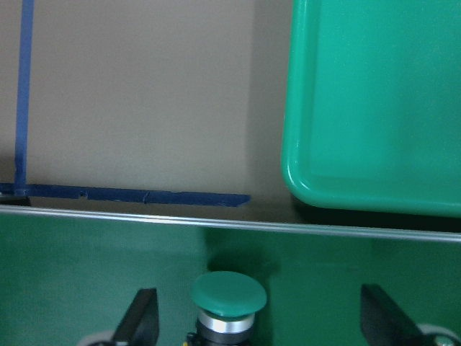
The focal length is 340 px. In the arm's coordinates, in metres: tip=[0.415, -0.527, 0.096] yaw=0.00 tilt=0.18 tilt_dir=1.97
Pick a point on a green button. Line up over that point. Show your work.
Green button: pixel (225, 293)
Spot straight below the gripper: (256, 278)
Offset right in the picture ≈ -0.018 m
Offset up in the picture ≈ -0.007 m
Picture right, in the arm's axes = (cos(yaw), sin(yaw)) = (cos(0.00), sin(0.00)) = (1.000, 0.000)
Picture up, in the arm's axes = (-sin(yaw), cos(yaw)) = (0.000, 1.000)
Move = offset right * picture right + offset up * picture up = -0.018 * (1.000, 0.000) + (-0.007) * (0.000, 1.000) = (-0.018, -0.007) m
Target = tip + move = (0.415, -0.527) + (-0.018, -0.007) = (0.397, -0.534) m
Length of the move = sqrt((-0.018)^2 + (-0.007)^2) = 0.019 m
Lined up already (within 0.02 m)? 0.019 < 0.02, so yes
